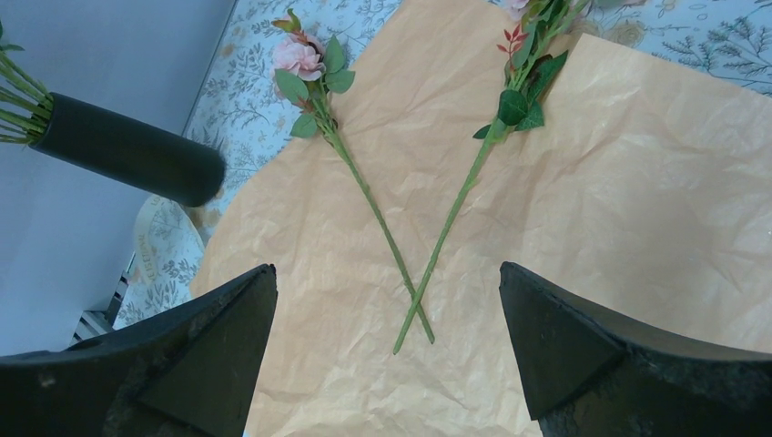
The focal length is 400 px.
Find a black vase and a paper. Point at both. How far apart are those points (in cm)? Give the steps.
Black vase: at (95, 138), depth ≈ 46.1 cm
Paper: at (620, 198), depth ≈ 30.2 cm
Offset in the image plane ≈ 53.4 cm
Depth offset = 46.1 − 30.2 = 15.9 cm
Straight-line distance = √(offset in the image plane² + depth offset²) = √(53.4² + 15.9²) = 55.7 cm
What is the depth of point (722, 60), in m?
0.316
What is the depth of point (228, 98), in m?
0.648
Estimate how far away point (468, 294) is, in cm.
36.5
